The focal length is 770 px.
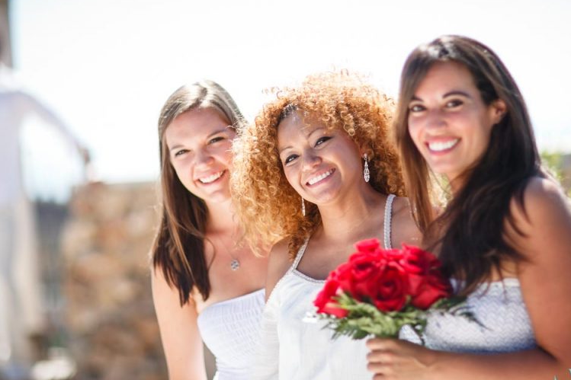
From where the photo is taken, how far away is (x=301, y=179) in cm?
288

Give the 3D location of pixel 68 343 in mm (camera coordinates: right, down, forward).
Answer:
(-2307, 1643, 8303)

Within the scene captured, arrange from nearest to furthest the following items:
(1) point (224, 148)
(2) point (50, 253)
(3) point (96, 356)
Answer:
1. (1) point (224, 148)
2. (3) point (96, 356)
3. (2) point (50, 253)

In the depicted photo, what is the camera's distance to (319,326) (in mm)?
2766

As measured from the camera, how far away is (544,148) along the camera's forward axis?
523 centimetres

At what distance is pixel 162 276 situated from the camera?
357 centimetres

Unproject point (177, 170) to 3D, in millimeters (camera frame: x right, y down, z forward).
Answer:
(-488, -89, 3508)

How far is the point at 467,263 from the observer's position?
2.20 metres

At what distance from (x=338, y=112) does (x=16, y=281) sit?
15.7ft

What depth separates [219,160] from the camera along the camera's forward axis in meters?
3.46

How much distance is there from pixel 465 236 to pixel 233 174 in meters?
1.25

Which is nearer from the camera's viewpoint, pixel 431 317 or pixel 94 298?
pixel 431 317

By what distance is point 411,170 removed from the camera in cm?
248

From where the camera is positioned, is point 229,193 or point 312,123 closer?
point 312,123

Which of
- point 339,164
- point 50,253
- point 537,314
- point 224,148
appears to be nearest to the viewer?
point 537,314

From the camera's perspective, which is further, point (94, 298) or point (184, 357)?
point (94, 298)

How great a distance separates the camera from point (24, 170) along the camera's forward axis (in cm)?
685

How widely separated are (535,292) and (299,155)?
1.12m

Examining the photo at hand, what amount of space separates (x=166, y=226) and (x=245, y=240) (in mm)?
400

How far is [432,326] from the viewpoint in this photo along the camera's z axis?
2.37m

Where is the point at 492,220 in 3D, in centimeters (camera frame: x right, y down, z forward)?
(59, 9, 218)

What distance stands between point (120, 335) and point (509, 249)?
6465mm

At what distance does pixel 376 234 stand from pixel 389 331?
77cm
